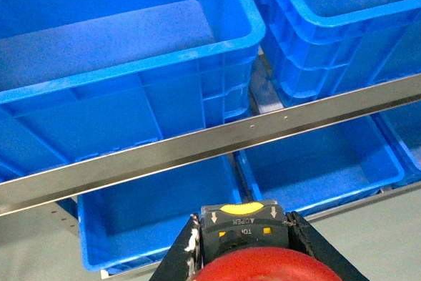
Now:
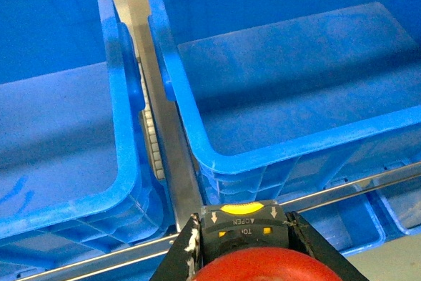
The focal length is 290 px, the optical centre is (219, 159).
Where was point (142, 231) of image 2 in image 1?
[236, 108]
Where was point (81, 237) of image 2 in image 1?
[205, 94]
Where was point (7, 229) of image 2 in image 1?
[184, 55]
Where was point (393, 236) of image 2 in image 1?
[410, 177]
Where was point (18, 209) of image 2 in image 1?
hidden
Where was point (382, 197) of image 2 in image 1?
[400, 141]
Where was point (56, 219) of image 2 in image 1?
[215, 50]
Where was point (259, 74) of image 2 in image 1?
hidden
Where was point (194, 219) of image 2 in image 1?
on the gripper
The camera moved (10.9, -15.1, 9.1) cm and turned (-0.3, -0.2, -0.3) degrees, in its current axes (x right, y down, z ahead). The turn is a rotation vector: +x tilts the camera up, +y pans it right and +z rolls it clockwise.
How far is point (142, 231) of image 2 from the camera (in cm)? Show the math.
In image 1: (236, 108)
Lens distortion: small
Without the rotation = (236, 108) rotated by (0.3, 0.2, 0.3) degrees = (237, 107)
Parallax in y = 107 − 231 = -124 px
Pixels from centre = 107 − 159 = -52 px
Depth = (focal length × move down − pixels from centre × move ahead) ÷ parallax = (290 × (-15.1) − (-52) × 9.1) ÷ (-124) = (-4379 − (-473.2)) ÷ (-124) = -3905.8 ÷ (-124) = 31.5 cm
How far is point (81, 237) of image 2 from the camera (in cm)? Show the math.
In image 1: (205, 94)
Lens distortion: small
Without the rotation = (205, 94) rotated by (0.3, 0.2, 0.3) degrees = (206, 92)
Parallax in y = 92 − 237 = -145 px
Pixels from centre = 92 − 159 = -67 px
Depth = (focal length × move down − pixels from centre × move ahead) ÷ parallax = (290 × (-15.1) − (-67) × 9.1) ÷ (-145) = (-4379 − (-609.7)) ÷ (-145) = -3769.3 ÷ (-145) = 26.0 cm
